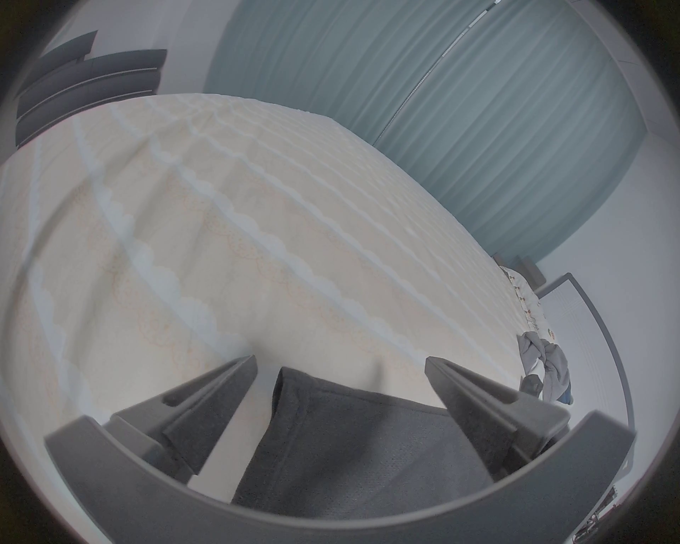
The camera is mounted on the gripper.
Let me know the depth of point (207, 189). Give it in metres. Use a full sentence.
Looking through the camera, point (207, 189) is about 0.136 m away.

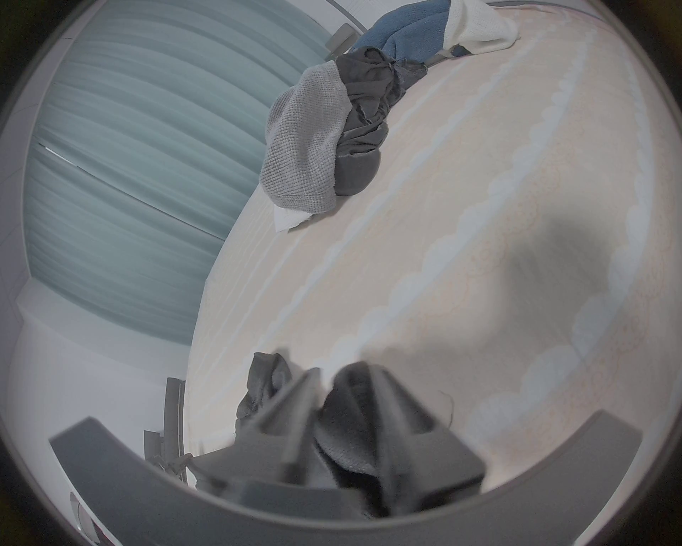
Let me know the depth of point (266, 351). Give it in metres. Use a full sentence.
Looking through the camera, point (266, 351) is about 0.194 m away.

